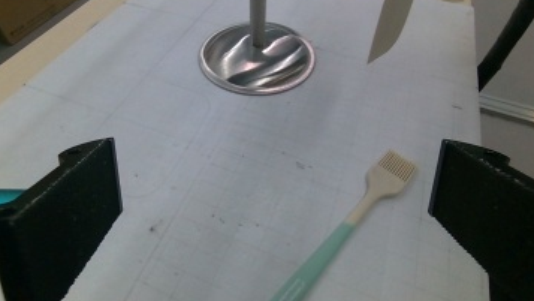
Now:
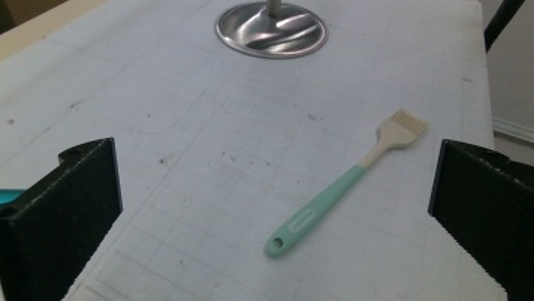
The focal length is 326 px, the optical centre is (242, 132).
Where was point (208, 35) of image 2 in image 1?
[193, 69]
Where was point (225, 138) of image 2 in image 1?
[213, 197]
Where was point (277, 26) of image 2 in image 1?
[263, 52]
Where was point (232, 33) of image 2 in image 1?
[217, 66]
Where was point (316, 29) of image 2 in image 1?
[303, 54]
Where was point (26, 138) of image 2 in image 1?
hidden
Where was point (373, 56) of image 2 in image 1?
[362, 84]
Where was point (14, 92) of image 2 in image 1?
out of view
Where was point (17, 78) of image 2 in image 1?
[0, 138]
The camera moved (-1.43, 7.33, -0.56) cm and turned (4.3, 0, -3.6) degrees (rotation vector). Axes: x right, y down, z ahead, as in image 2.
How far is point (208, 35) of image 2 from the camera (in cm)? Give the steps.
Same point in image 1: (193, 69)
Lens distortion: small
Without the rotation = (193, 69) rotated by (-4.3, 0, 3.6) degrees = (197, 91)
Parallax in y = 91 − 35 = 56 px
Pixels from centre = 91 − 132 = -41 px
Depth = (focal length × move down − pixels from centre × move ahead) ÷ parallax = (326 × 7.33 − (-41) × (-0.56)) ÷ 56 = (2389.58 − 22.96) ÷ 56 = 2366.62 ÷ 56 = 42.3 cm
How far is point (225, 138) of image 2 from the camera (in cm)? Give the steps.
Same point in image 1: (213, 197)
Lens distortion: small
Without the rotation = (213, 197) rotated by (-4.3, 0, 3.6) degrees = (208, 221)
Parallax in y = 221 − 138 = 83 px
Pixels from centre = 221 − 132 = 89 px
Depth = (focal length × move down − pixels from centre × move ahead) ÷ parallax = (326 × 7.33 − 89 × (-0.56)) ÷ 83 = (2389.58 − (-49.84)) ÷ 83 = 2439.42 ÷ 83 = 29.4 cm
